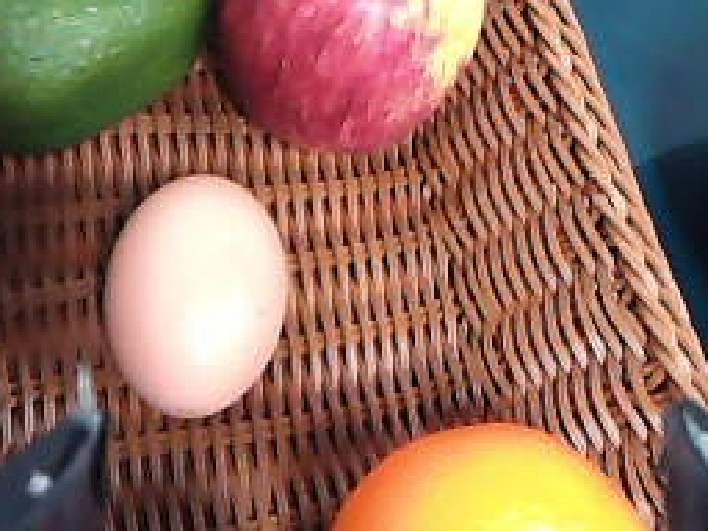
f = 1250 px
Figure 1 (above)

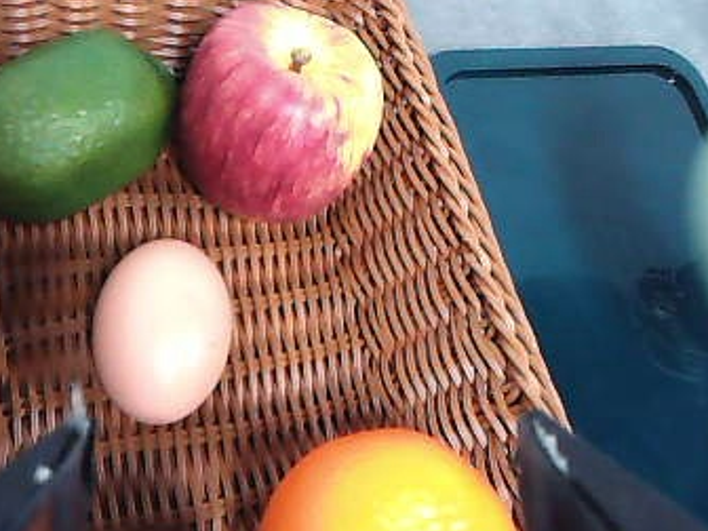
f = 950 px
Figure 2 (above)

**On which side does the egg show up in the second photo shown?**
left

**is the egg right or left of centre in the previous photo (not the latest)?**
left

